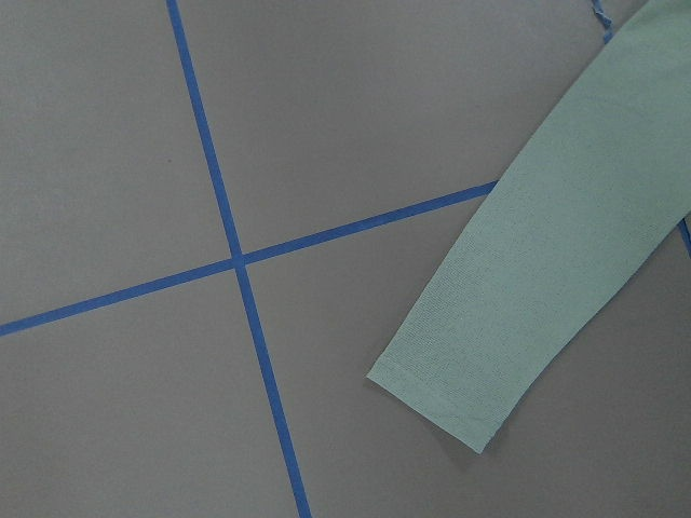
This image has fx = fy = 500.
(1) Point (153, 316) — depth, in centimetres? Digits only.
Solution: 45.9
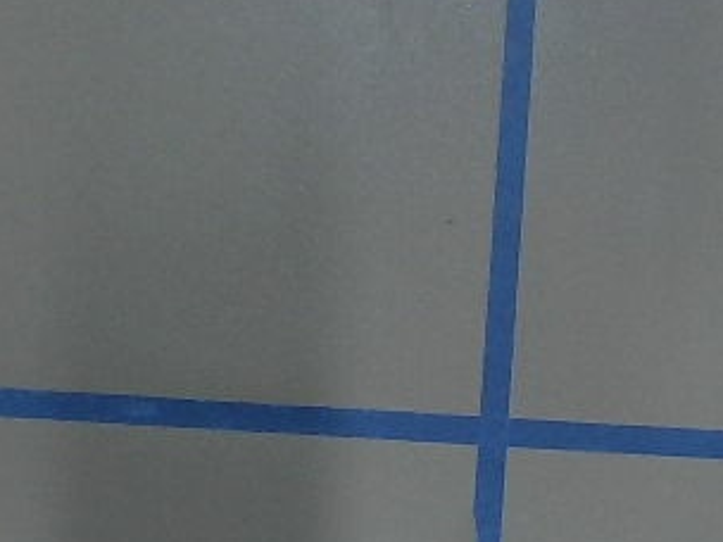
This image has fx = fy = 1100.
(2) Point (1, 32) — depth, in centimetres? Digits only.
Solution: 40.3
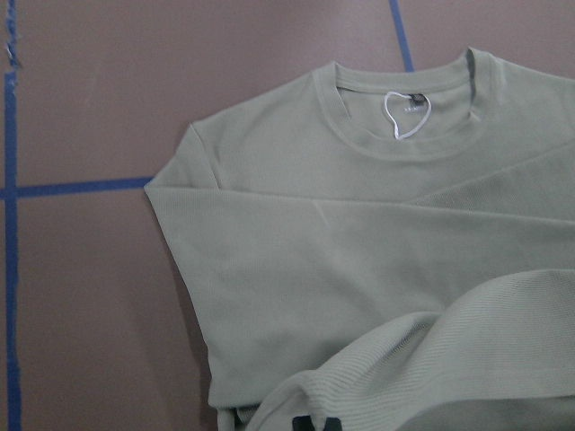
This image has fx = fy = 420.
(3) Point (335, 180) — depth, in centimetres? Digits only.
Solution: 40.5
